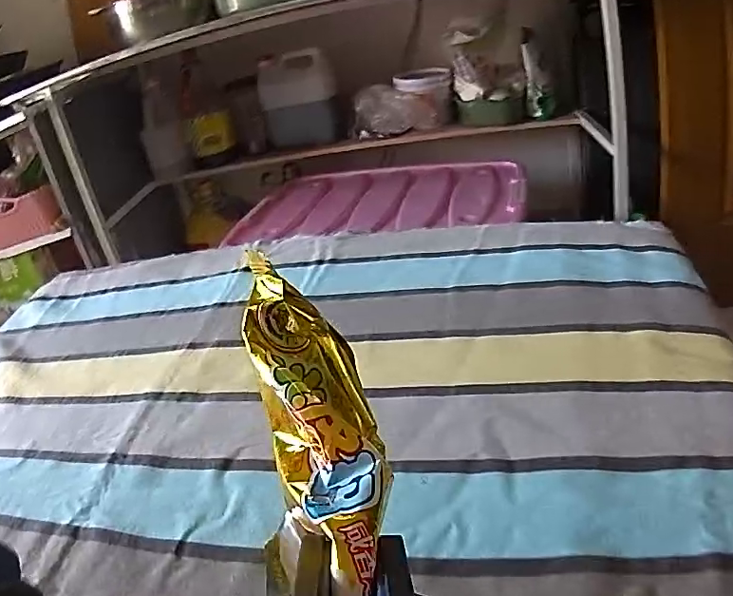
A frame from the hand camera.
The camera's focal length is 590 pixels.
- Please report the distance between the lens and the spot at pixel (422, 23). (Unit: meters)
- 1.255 meters.
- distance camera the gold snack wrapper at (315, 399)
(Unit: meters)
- 0.124 meters.
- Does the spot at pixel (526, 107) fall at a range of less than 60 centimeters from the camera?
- No.
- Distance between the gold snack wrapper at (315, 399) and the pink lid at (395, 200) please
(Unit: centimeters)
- 96.0 centimeters.
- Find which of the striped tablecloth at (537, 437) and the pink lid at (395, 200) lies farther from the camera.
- The pink lid.
